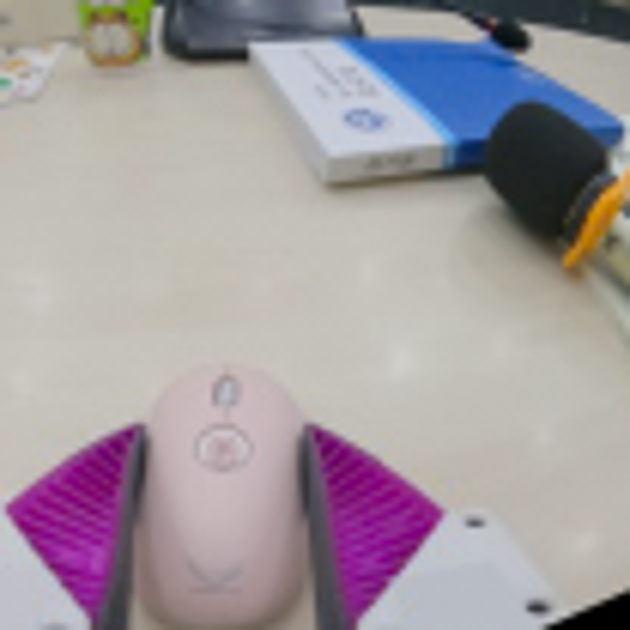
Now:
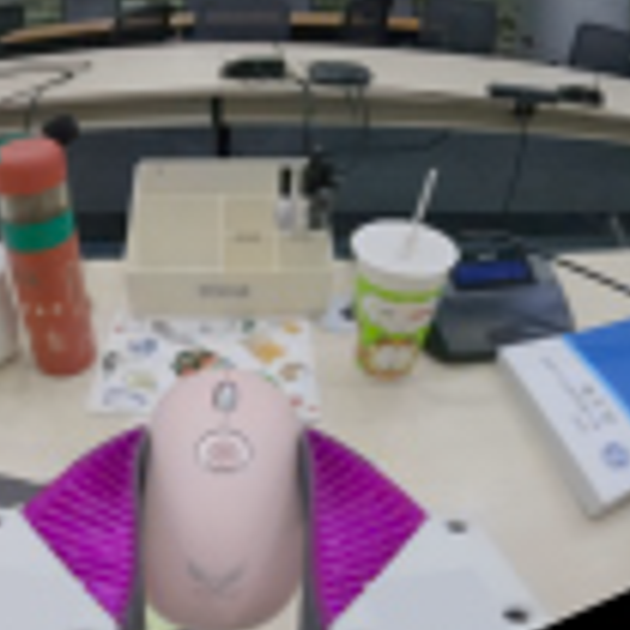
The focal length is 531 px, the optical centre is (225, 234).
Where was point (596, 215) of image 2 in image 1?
hidden
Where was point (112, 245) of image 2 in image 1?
hidden
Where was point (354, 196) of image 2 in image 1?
hidden
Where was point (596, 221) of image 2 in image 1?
hidden
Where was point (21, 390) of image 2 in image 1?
out of view
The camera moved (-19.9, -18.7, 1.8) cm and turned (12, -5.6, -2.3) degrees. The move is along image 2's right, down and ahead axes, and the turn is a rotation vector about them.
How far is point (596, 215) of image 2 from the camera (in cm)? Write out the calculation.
Match in image 1: hidden, so can't triangulate
Depth by eye ≈ 214.8 cm
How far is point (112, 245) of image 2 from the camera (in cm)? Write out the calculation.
Match in image 1: hidden, so can't triangulate
Depth by eye ≈ 212.5 cm
